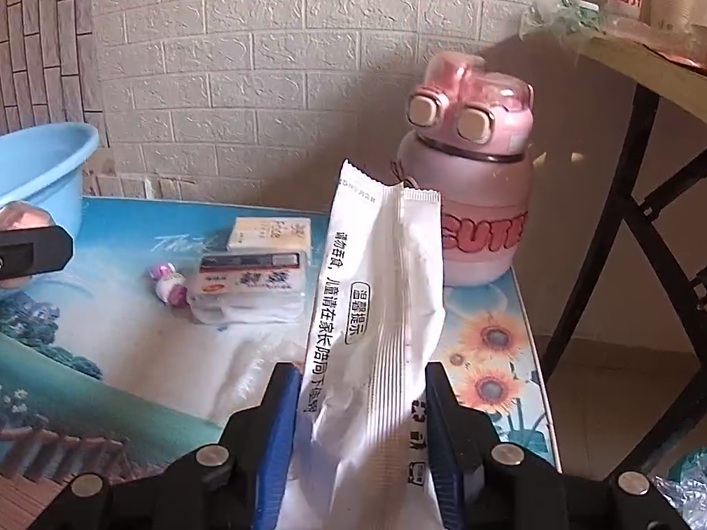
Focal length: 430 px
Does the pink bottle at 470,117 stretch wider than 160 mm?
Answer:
no
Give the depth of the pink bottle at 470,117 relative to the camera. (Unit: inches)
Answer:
9.4 in
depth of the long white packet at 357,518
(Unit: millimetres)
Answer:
88 mm
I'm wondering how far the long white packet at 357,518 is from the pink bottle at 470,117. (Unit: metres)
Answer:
0.220 m
